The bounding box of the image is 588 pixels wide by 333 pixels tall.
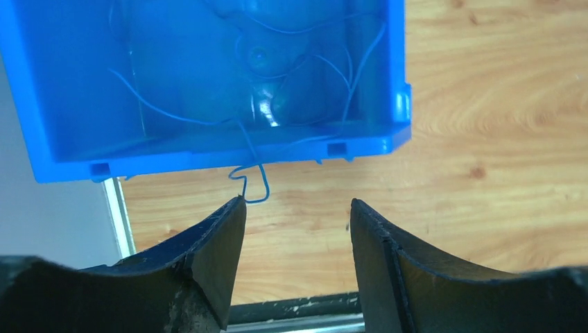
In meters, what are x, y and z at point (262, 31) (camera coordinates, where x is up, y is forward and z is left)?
(0.119, 0.258, 0.032)

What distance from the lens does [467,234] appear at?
308 mm

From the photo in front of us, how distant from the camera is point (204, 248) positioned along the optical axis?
0.279 feet

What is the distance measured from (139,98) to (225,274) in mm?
216

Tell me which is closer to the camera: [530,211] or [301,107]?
[301,107]

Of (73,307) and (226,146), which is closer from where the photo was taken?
(73,307)

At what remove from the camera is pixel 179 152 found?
0.167 m

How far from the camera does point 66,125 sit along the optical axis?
0.176 m

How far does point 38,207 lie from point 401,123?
288mm

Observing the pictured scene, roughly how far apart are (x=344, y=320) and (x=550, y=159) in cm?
26.8

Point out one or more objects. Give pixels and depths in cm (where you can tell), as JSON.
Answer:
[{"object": "thin blue wire", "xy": [264, 179]}, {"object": "blue bin", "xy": [173, 156], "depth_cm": 16.7}]

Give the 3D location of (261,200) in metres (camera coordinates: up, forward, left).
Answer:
(-0.031, 0.292, 0.037)

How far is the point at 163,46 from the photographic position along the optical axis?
10.10 inches

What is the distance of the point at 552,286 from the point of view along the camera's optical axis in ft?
0.117

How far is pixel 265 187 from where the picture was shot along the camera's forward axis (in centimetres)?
28.9

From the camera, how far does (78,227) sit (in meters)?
0.265

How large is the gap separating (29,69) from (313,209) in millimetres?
228
